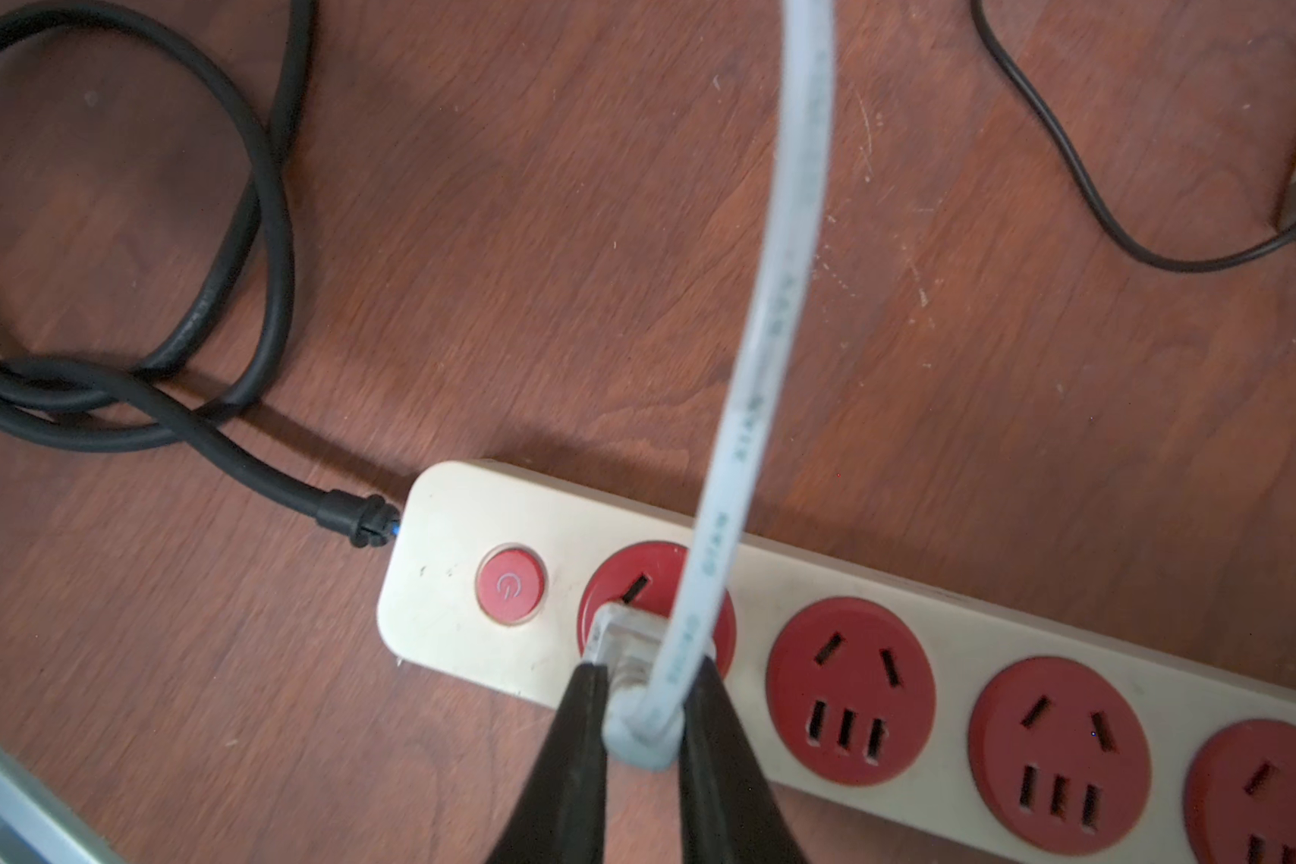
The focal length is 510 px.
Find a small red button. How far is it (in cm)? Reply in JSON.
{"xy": [509, 585], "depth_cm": 11.7}
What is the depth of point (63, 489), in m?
0.149
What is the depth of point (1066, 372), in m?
0.144
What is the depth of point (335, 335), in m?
0.151
